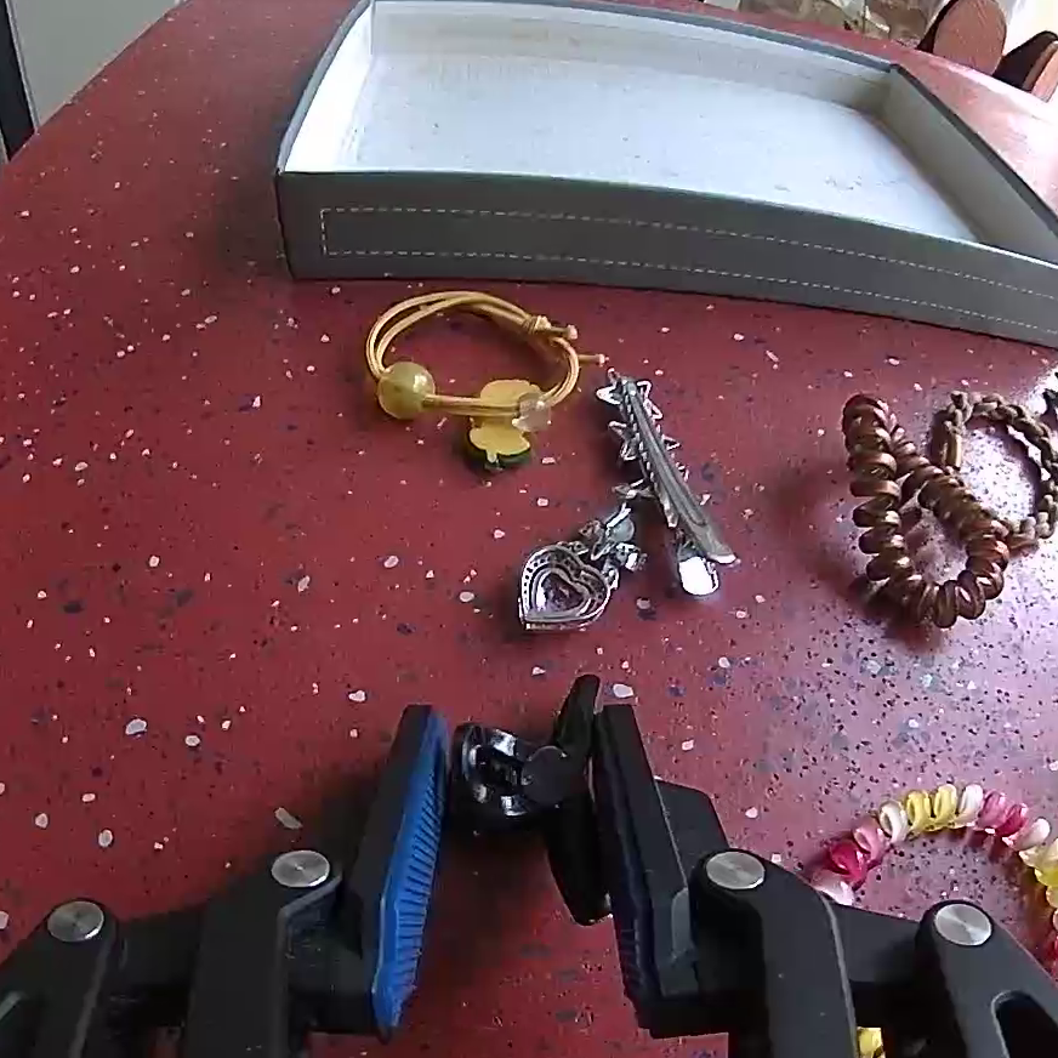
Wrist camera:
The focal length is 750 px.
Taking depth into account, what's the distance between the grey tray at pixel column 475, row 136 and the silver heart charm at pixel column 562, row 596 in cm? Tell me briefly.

20.4cm

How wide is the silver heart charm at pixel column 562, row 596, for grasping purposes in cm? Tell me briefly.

I'd estimate 1.9cm.

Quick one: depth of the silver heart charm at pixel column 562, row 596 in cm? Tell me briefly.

Its depth is about 14.9cm.

